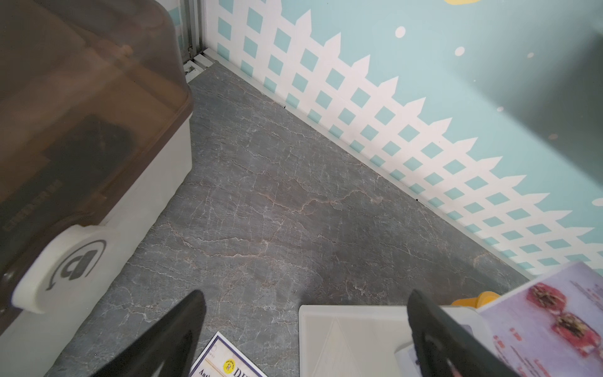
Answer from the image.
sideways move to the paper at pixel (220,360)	97 millimetres left
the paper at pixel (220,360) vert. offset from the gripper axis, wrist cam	197 millimetres down
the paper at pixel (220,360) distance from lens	246 millimetres
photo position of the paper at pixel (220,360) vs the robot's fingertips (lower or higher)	lower
